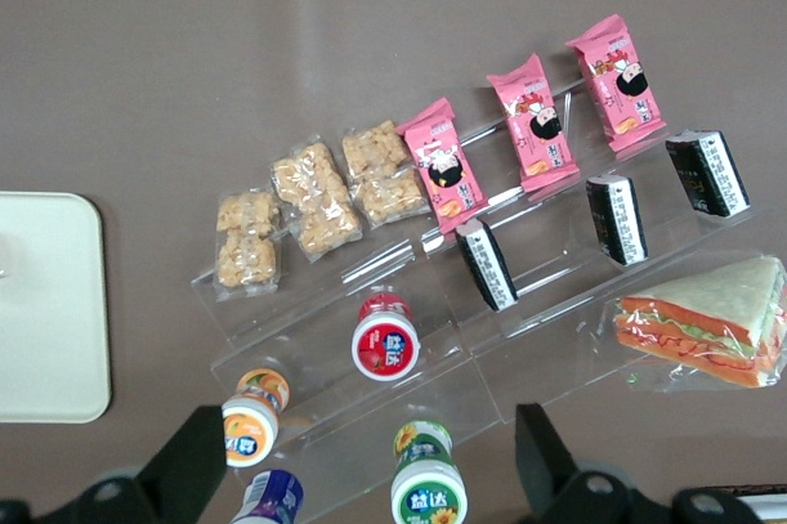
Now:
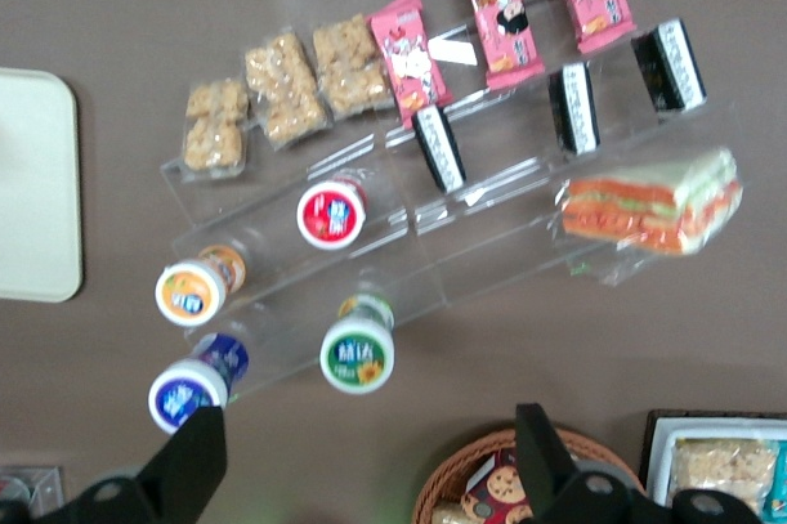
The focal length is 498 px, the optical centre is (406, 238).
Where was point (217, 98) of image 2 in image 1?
[248, 211]
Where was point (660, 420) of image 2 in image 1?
hidden
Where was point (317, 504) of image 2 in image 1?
out of view
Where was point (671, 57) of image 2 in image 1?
[713, 167]
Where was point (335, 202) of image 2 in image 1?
[390, 336]
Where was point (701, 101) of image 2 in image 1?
[745, 207]
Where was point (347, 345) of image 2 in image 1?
[419, 495]
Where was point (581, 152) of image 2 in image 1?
[630, 263]
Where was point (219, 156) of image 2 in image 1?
[255, 273]
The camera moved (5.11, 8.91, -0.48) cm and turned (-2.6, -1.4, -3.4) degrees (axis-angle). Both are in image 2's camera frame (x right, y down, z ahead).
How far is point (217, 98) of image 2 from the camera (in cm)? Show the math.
In image 1: (248, 211)
Lens distortion: small
With the camera's turn undone = (248, 211) rotated by (2.6, 1.4, 3.4) degrees = (263, 180)
Disparity in y = 180 - 98 = 82 px
Pixels from centre = 180 - 238 = -58 px
Depth = (focal length * move down - pixels from centre * move ahead) / disparity = (498 * 8.91 - (-58) * (-0.48)) / 82 = (4437.18 - 27.84) / 82 = 4409.34 / 82 = 53.8 cm
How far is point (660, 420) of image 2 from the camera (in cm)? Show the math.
In image 1: hidden, so can't triangulate
Estimated depth ~ 60.1 cm
